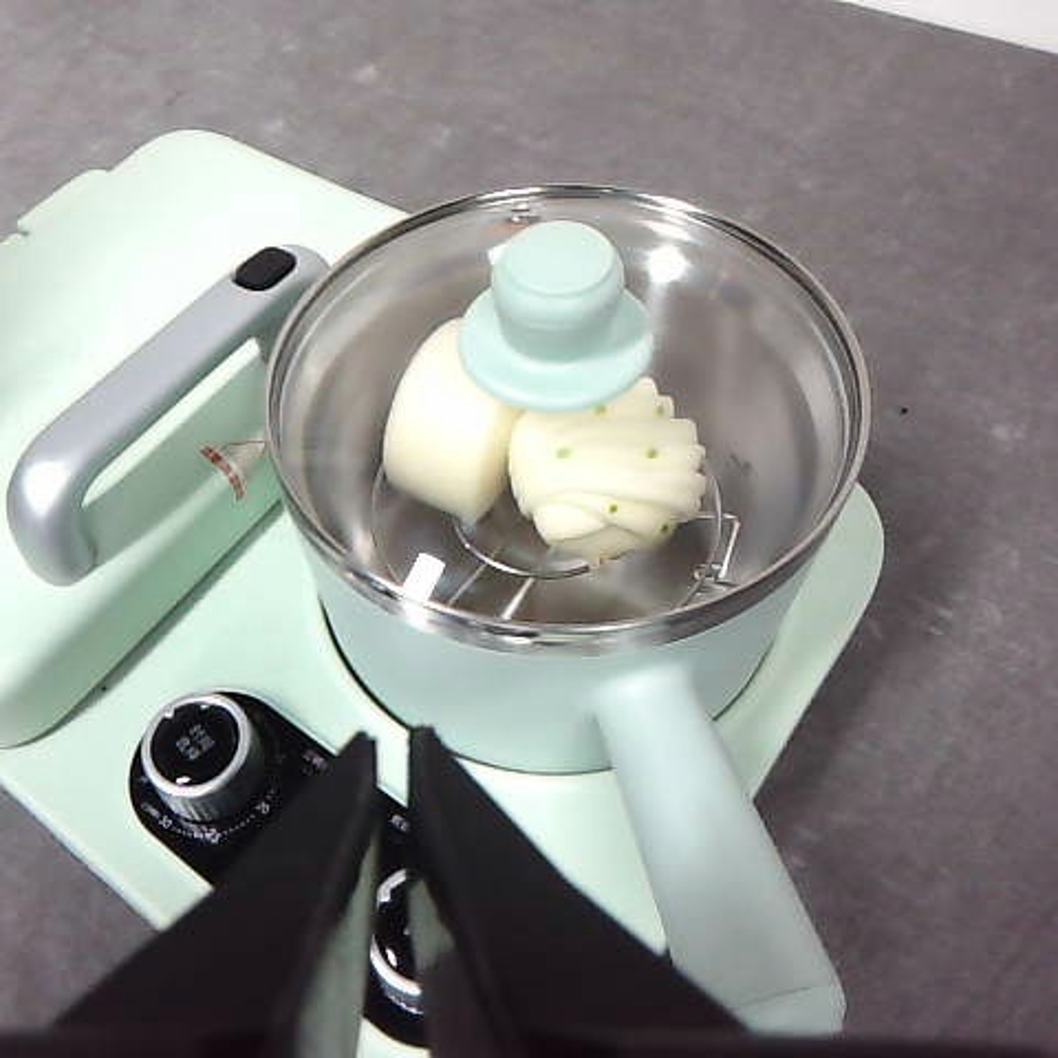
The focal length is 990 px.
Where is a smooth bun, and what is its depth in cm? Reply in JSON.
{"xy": [448, 426], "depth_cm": 29.2}
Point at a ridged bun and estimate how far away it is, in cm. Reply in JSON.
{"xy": [611, 477], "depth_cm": 27.1}
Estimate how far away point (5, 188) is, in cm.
59.2
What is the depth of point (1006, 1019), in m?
0.299
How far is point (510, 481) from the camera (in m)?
0.299
